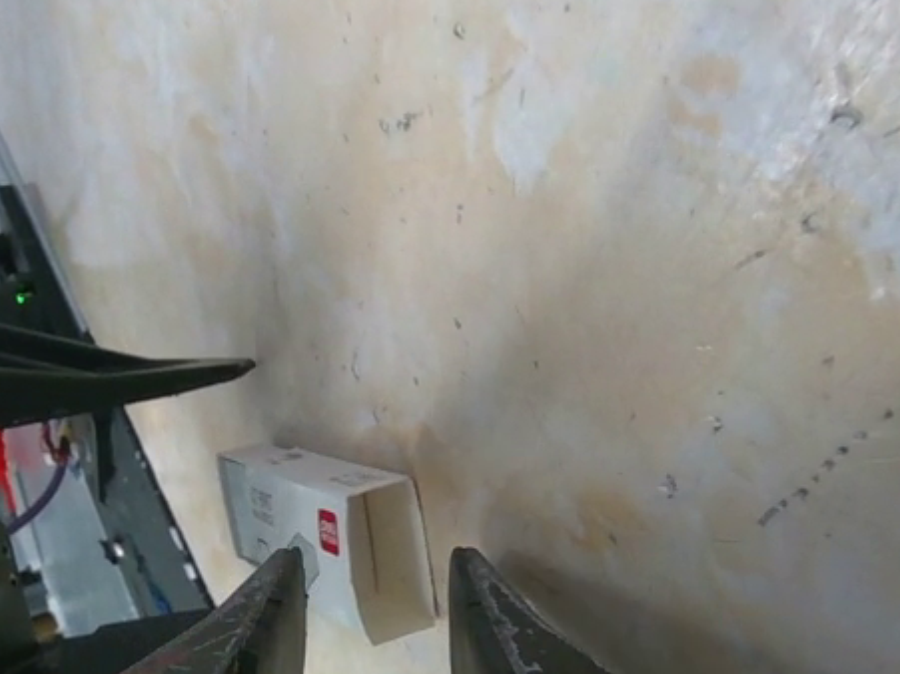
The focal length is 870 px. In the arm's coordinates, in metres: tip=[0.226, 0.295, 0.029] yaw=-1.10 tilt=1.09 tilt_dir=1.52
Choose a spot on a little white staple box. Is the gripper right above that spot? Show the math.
Little white staple box: pixel (308, 501)
Spot straight below the gripper: (461, 539)
Offset right in the picture ≈ -0.031 m
Offset up in the picture ≈ -0.002 m
Picture right, in the arm's axes = (cos(yaw), sin(yaw)) = (cos(-1.10), sin(-1.10)) = (0.454, -0.891)
Picture up, in the arm's axes = (-sin(yaw), cos(yaw)) = (0.891, 0.454)
Move = offset right * picture right + offset up * picture up = -0.031 * (0.454, -0.891) + (-0.002) * (0.891, 0.454) = (-0.016, 0.027) m
New position = tip + move = (0.226, 0.295) + (-0.016, 0.027) = (0.210, 0.322) m
Distance to move = sqrt((-0.016)^2 + 0.027^2) = 0.031 m
Lined up (within 0.02 m)? 0.031 >= 0.02, so no
